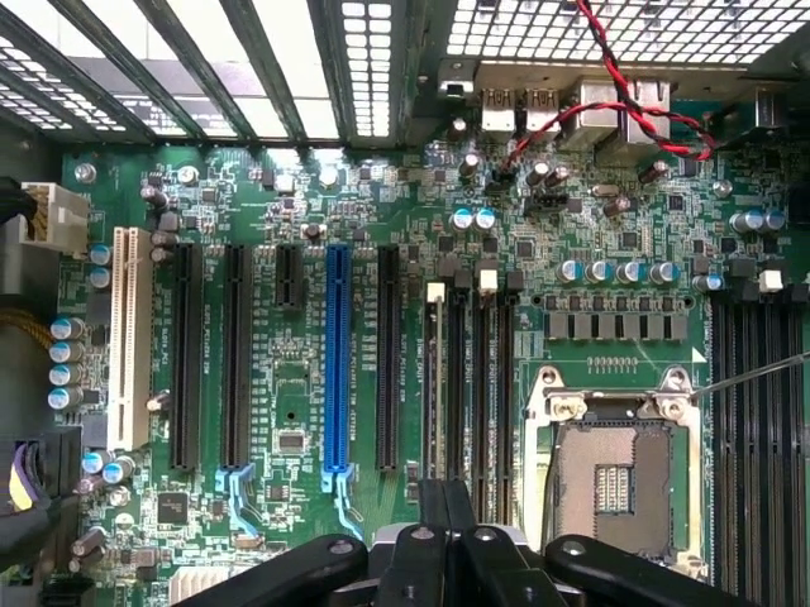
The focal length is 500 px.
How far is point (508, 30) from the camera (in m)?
0.161
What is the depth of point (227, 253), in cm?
19.7
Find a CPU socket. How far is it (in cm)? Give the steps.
Pixel: (615, 471)
Endpoints: (523, 471), (700, 471)
Span in pixels = 700 − 523 = 177 px
Physical span ≈ 7.7 cm
Depth = focal length × physical span ÷ span in pixels = 500 × 7.7 ÷ 177 = 21.8 cm
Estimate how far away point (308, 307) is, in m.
0.208
